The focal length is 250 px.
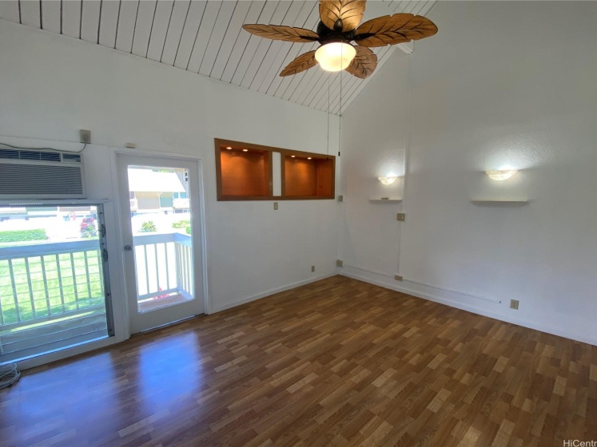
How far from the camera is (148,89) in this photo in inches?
111

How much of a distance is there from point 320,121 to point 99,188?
138 inches

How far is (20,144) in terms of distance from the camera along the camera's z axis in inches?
86.9

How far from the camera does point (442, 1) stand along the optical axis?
3579 mm

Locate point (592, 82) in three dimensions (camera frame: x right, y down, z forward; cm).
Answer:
(308, -148, 271)

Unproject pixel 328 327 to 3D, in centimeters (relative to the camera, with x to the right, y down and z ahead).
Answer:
(37, 130, 318)

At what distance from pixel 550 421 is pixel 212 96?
4.51 metres

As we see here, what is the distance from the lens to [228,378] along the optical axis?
2.28 meters

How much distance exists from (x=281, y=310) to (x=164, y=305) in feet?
5.07

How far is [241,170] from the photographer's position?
4.11 metres

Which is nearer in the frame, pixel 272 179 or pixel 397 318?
pixel 397 318

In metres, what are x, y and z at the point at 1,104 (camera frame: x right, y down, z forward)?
(-2.55, -1.03, 2.14)

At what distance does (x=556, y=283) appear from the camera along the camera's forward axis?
3018mm

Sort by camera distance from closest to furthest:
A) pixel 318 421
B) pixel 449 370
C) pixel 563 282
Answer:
pixel 318 421 < pixel 449 370 < pixel 563 282

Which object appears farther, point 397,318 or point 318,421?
point 397,318

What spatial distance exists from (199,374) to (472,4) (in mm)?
5401

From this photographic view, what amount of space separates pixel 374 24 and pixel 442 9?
2813 mm

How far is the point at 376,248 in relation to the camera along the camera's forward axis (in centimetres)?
461

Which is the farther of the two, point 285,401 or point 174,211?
point 174,211

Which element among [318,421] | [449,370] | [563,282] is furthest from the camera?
[563,282]

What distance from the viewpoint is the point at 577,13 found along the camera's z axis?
8.98 ft

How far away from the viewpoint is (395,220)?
432 centimetres

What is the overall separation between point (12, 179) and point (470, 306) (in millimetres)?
5382
